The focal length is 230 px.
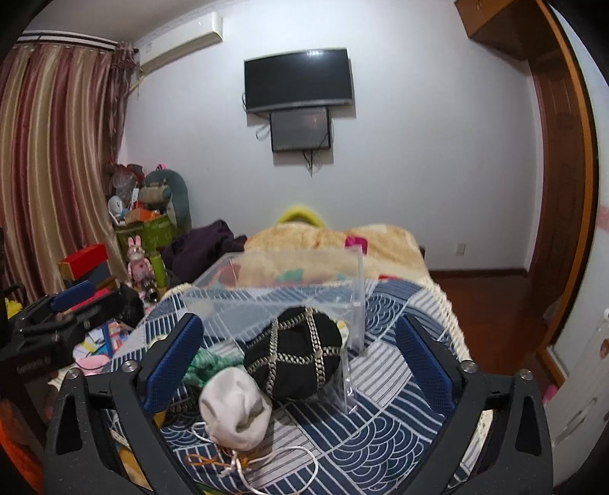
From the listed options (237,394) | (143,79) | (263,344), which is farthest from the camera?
(143,79)

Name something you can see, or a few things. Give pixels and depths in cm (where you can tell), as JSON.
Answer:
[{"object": "TV", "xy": [297, 80], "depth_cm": 125.8}, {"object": "clear box", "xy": [282, 293]}, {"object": "white pouch", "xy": [236, 411], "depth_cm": 15.3}, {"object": "black bag", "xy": [293, 358], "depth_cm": 19.8}]

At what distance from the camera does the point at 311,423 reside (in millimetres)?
185

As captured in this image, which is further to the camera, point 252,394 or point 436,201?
point 436,201

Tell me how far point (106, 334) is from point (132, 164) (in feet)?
5.245

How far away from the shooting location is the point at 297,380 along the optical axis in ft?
0.599

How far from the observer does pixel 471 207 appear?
1.413m

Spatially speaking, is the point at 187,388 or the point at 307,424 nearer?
the point at 307,424

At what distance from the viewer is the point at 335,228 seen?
1.676 m

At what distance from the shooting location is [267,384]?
18.7 centimetres

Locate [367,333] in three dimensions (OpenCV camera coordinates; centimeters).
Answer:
(9.3, 10.8, 29.2)

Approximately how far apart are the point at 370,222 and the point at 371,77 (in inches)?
41.79

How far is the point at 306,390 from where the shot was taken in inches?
7.04

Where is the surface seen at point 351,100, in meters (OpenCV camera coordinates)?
(0.349, -0.992, 1.263)

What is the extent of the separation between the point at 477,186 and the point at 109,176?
3055mm

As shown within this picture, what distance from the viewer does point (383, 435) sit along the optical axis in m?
0.158

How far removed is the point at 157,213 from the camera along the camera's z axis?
1544 millimetres

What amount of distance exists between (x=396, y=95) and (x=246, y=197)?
1334mm
